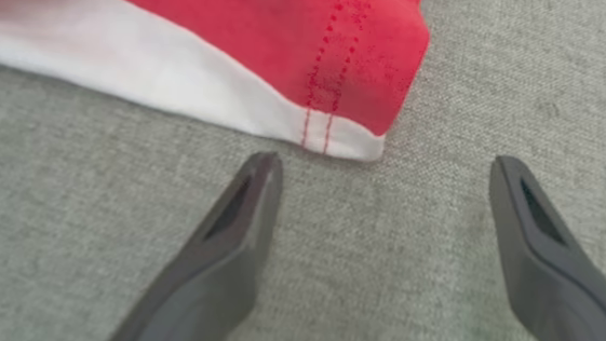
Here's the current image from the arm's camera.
The actual distance between the point at (575, 220) and the point at (514, 216) is close to 4 cm.
The range from the camera to the point at (203, 59) is 11 cm.
The distance separating the point at (377, 103) and the point at (0, 93) is roughly 8 cm.
From where the picture was taken, the point at (575, 220) is about 11 cm away.
The depth of the point at (0, 93) is 11 cm.
